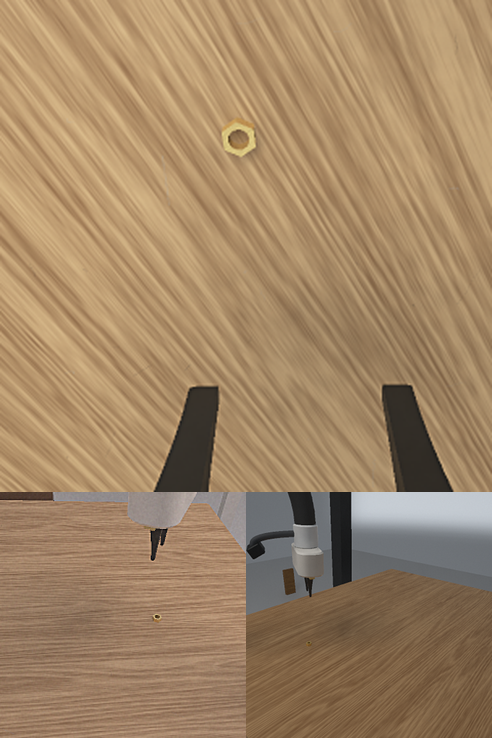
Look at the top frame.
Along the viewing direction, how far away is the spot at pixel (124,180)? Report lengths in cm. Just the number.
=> 26.0
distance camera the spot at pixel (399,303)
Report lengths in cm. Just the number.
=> 28.7
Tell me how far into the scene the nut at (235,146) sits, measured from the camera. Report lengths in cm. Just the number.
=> 24.6
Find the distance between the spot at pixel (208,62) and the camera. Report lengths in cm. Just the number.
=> 23.3
